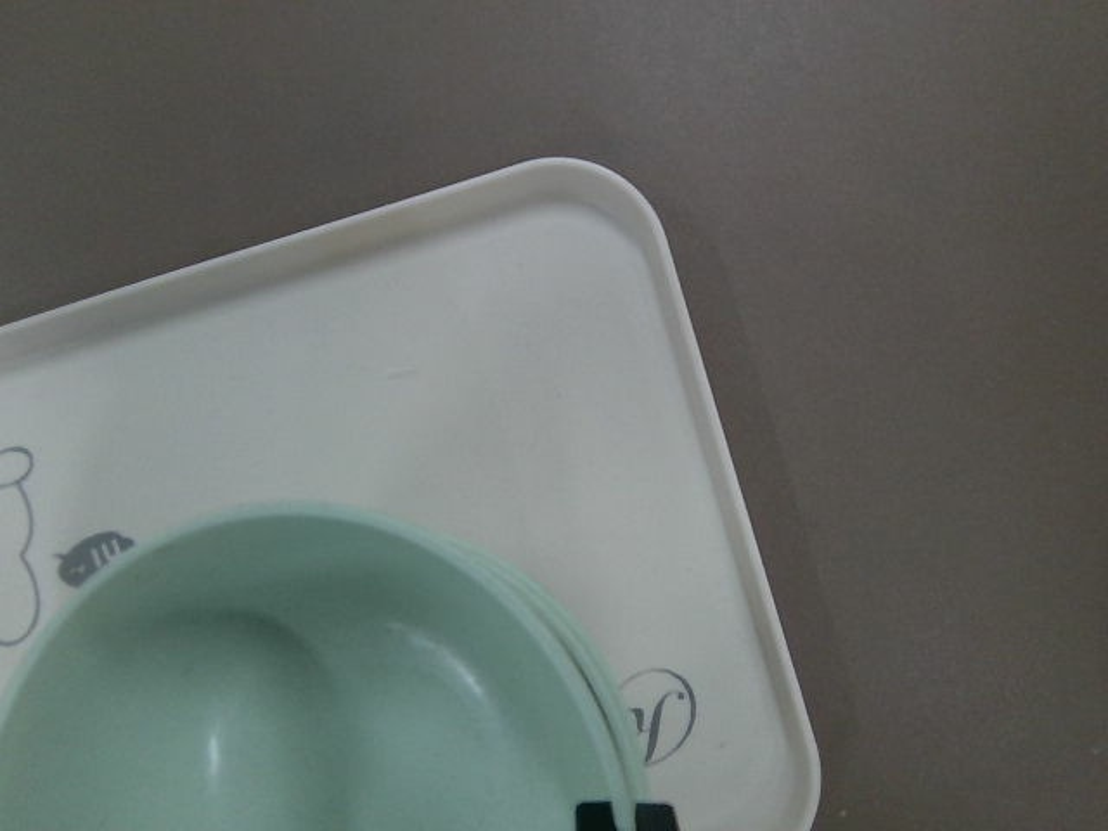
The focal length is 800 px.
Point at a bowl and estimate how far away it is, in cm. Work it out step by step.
Pixel: (293, 693)
Opposite edges: (26, 672), (598, 672)
Span in the image = 598 − 26 = 572 px
True span ≈ 14.4 cm
Distance from the camera = focal length × true span ÷ span in the image = 800 × 14.4 ÷ 572 = 20.1 cm
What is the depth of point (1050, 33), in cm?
24.4
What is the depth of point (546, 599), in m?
0.24
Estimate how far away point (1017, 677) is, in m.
0.23
